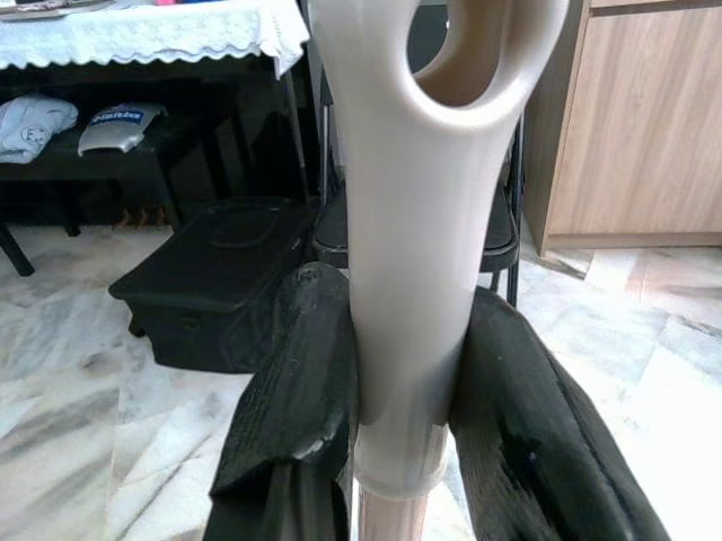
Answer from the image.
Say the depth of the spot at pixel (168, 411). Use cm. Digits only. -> 101.3
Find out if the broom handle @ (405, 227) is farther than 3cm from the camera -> yes
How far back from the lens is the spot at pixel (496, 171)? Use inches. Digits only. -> 2.6
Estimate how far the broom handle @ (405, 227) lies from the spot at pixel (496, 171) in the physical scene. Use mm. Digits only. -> 16
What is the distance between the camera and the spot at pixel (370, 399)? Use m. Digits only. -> 0.084
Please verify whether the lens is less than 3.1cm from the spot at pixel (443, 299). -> no
